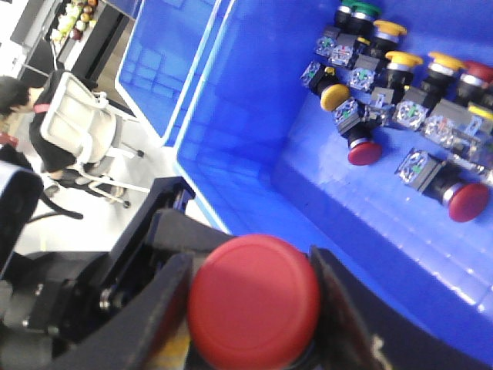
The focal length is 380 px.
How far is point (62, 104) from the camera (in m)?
2.090
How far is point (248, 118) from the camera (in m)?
0.518
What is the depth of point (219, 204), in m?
0.409
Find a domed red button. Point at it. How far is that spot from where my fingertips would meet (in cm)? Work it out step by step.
Where the fingertips would meet: at (252, 279), depth ≈ 11.7 cm
Domed red button: at (255, 299), depth ≈ 9.6 cm
Forward = object depth − fingertip depth = 9.6 − 11.7 = -2.1 cm
Right of the fingertips ≈ 0.1 cm
Down from the fingertips ≈ -0.1 cm
Straight-line distance = √(forward² + right² + down²) = √((-2.1)² + 0.1² + (-0.1)²) = 2.1 cm
